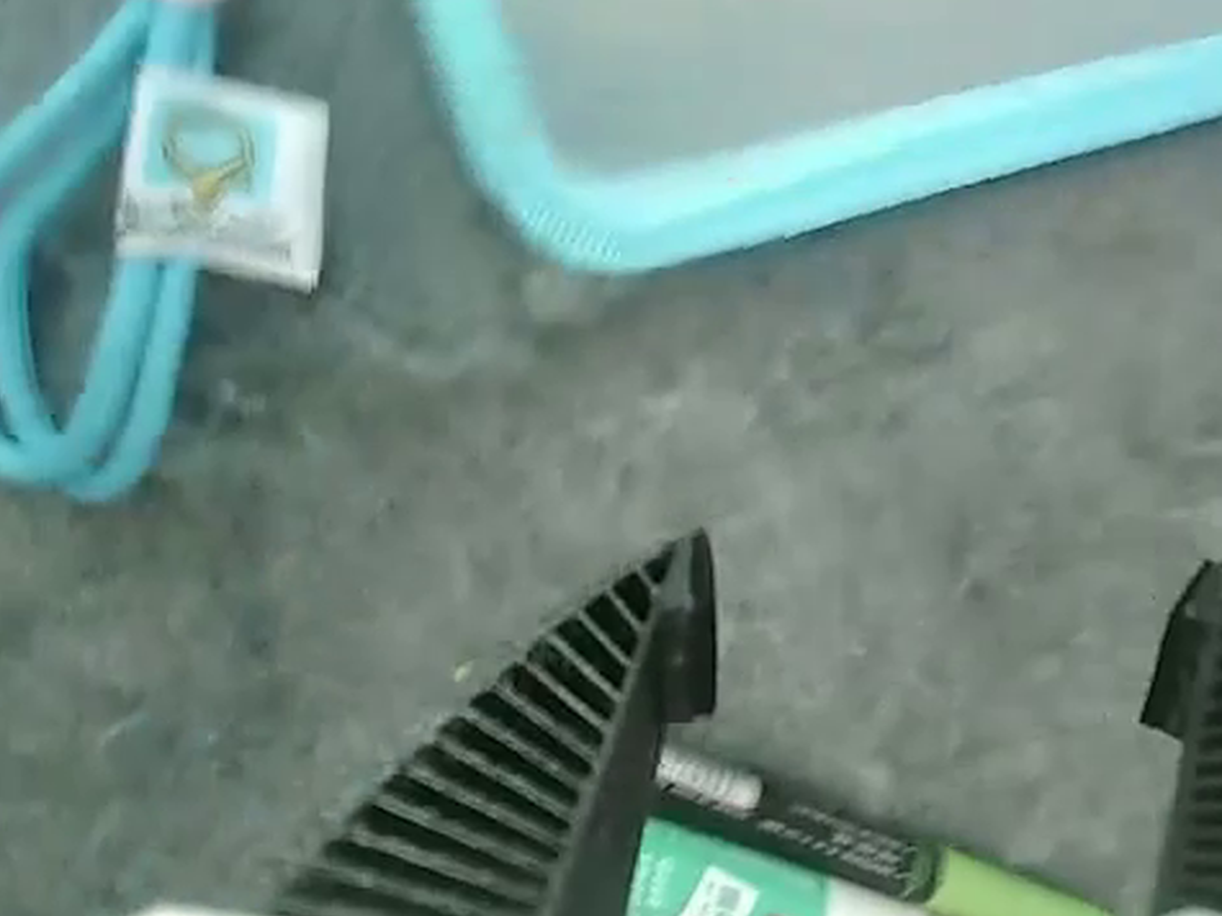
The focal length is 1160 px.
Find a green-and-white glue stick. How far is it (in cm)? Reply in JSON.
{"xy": [713, 896], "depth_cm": 21.7}
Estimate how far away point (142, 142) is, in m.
0.195
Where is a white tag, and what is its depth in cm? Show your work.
Position in the image: (227, 160)
Opposite edges: (212, 266), (244, 86)
Size in pixels = √((244 - 212)² + (266 - 86)²) = 183 px
True size ≈ 3.1 cm
Depth = focal length × true size / size in pixels = 1160 × 3.1 / 183 = 19.7 cm
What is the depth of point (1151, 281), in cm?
23.0
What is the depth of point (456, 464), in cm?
21.5
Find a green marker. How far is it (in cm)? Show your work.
Position in the image: (976, 896)
Opposite edges: (872, 890), (895, 830)
Size in pixels = √((895 - 872)² + (890 - 830)²) = 64 px
True size ≈ 1.2 cm
Depth = focal length × true size / size in pixels = 1160 × 1.2 / 64 = 21.8 cm
